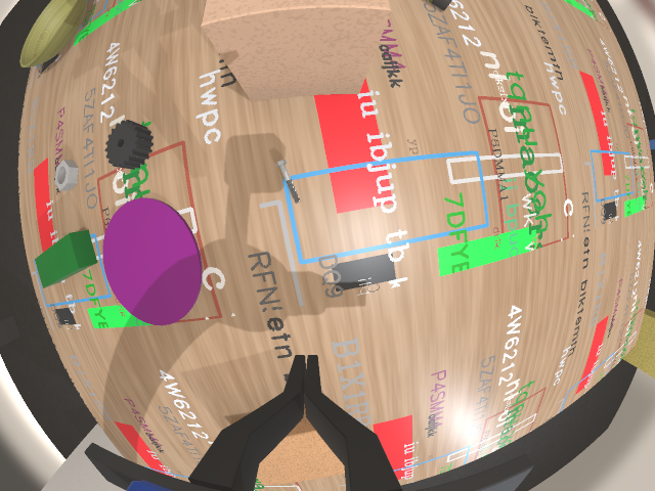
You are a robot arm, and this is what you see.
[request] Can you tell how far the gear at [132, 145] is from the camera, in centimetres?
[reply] 13.9 centimetres
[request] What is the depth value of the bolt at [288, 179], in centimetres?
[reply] 16.3 centimetres
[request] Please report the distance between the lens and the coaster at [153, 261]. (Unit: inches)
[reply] 6.6 inches
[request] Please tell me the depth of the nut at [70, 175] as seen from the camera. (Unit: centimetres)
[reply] 14.7 centimetres
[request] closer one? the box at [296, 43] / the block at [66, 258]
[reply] The box
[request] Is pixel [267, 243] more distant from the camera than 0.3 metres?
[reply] No
